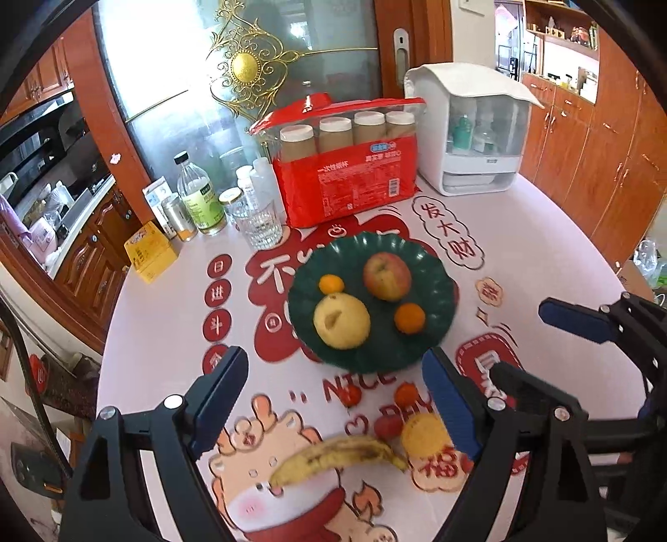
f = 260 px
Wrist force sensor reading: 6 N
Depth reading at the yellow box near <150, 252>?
17.9 in.

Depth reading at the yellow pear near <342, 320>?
11.6 in.

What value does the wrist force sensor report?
6 N

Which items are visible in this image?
Visible items include a green plate, assorted fruit, a banana, a red package, bottles, glasses, a yellow box, a white container with a clear front, and wooden cabinets.

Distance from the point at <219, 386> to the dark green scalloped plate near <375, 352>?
10.1 in.

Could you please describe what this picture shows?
Two black gripper arms extend over a table with a decorated pink cover, on which fruit lies on and around a dark green plate, with bottles, glasses and a red package behind it.

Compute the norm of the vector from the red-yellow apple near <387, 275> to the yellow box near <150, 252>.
19.1 in.

